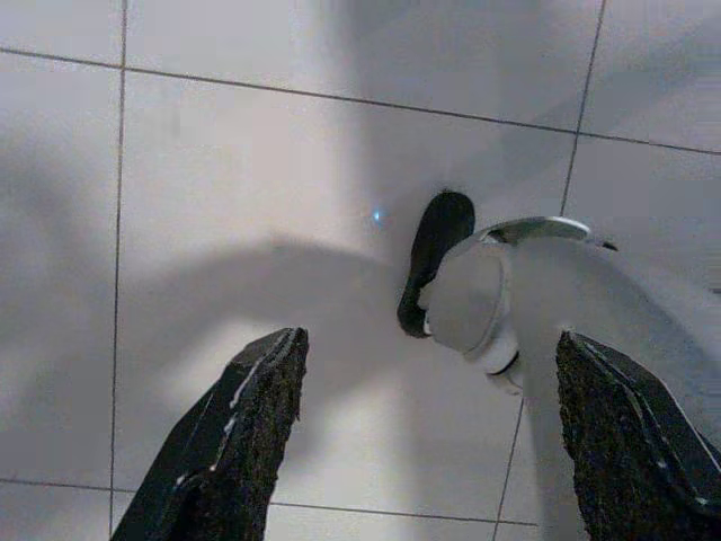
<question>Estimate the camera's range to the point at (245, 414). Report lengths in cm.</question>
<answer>7.8 cm</answer>
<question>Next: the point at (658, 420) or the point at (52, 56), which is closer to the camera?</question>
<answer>the point at (658, 420)</answer>
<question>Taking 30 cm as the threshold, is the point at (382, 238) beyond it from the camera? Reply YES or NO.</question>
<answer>YES</answer>
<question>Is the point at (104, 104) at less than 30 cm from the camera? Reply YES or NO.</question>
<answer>NO</answer>
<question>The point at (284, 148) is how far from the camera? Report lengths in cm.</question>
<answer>57.5 cm</answer>
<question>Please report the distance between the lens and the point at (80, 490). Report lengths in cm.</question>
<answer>65.2 cm</answer>
